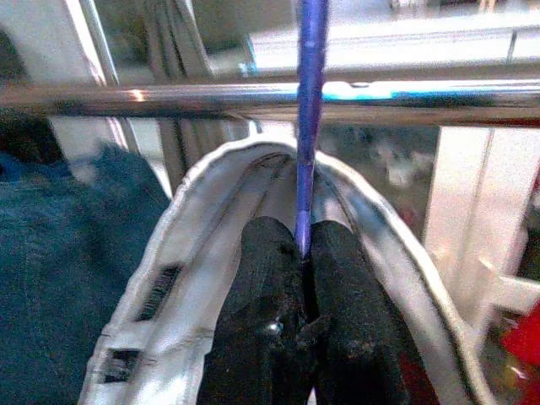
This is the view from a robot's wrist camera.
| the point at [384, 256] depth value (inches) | 4 |
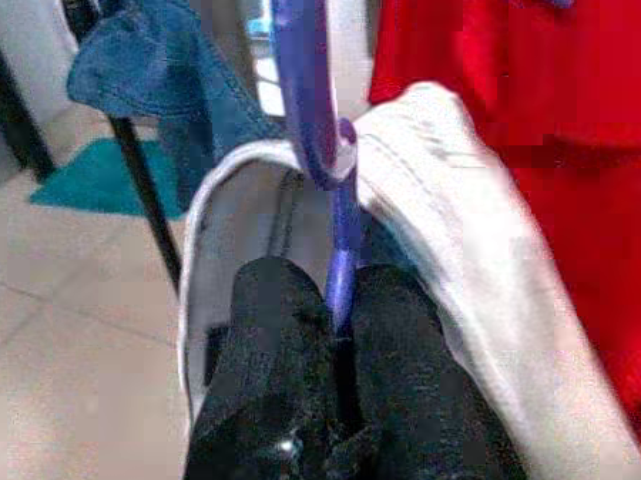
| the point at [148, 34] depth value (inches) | 15 |
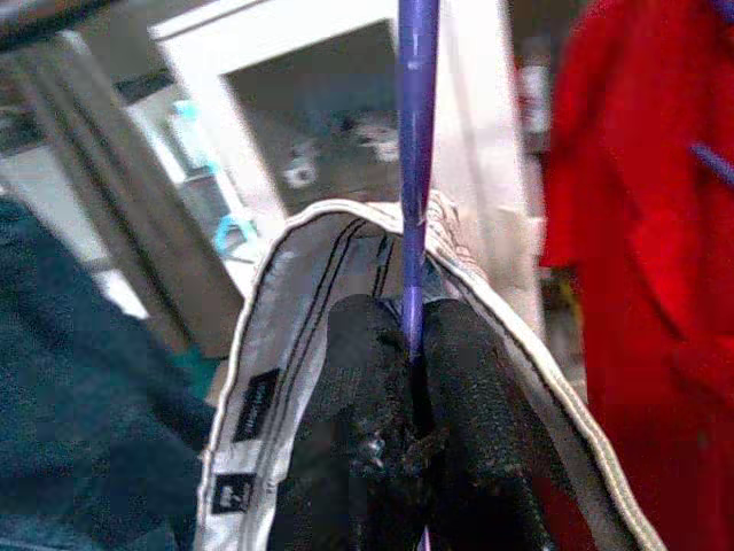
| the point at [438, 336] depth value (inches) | 3 |
